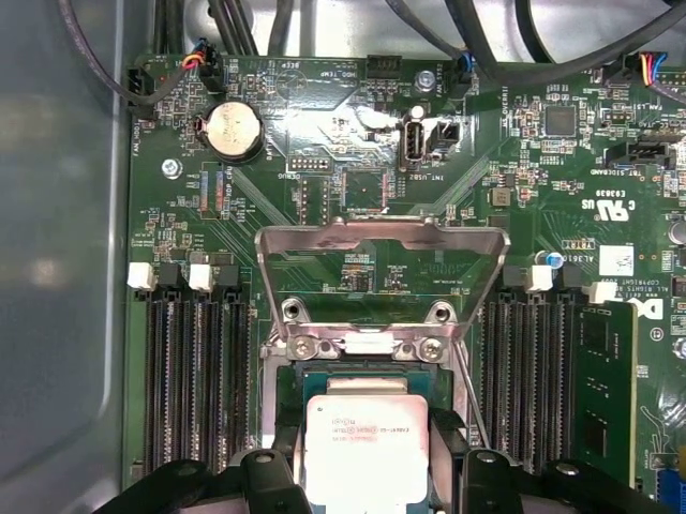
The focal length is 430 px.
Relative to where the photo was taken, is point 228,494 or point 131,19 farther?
point 131,19

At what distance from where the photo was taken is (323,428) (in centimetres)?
14.8

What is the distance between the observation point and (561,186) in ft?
0.53

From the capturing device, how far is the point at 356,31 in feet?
0.57

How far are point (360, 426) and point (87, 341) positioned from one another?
97 mm

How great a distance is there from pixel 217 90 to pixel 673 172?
177mm

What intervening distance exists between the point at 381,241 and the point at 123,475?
131mm

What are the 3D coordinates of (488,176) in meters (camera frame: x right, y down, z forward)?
(0.056, -0.033, 0.161)

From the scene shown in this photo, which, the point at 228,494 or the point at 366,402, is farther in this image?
the point at 366,402

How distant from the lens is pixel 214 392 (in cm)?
15.7

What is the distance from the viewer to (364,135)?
6.33 inches

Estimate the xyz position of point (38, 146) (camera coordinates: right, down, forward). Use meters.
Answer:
(-0.084, -0.032, 0.116)

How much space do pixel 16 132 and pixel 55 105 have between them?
0.02 metres

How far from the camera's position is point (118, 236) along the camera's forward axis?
0.511 ft

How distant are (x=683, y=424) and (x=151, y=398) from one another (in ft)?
0.66

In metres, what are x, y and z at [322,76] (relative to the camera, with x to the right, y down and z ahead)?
(-0.007, -0.071, 0.161)

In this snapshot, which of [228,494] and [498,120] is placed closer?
[228,494]

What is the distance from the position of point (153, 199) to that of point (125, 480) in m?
0.11

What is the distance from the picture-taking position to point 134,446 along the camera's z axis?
0.16m

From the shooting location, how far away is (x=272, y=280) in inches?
6.29

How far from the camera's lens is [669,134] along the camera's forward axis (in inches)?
6.25
